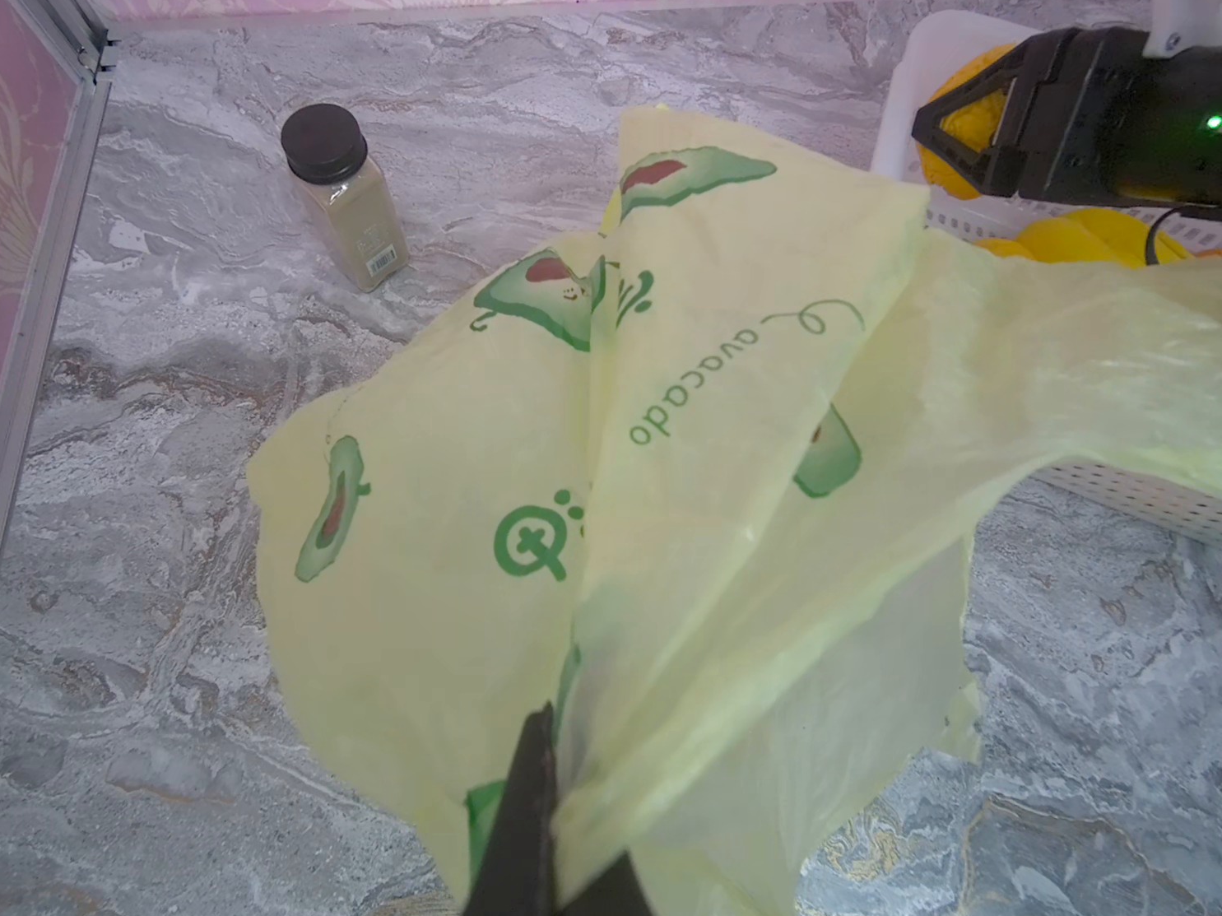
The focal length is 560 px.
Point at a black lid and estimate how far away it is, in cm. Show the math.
Pixel: (319, 137)
Edges: (308, 106), (338, 180)
Apparent size = √((338 - 308)² + (180 - 106)²) = 80 px
Physical size ≈ 4.3 cm
Distance from the camera = focal length × physical size / apparent size = 560 × 4.3 / 80 = 30.1 cm
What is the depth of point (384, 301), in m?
0.388
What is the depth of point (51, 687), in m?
0.298
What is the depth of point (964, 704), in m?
0.310
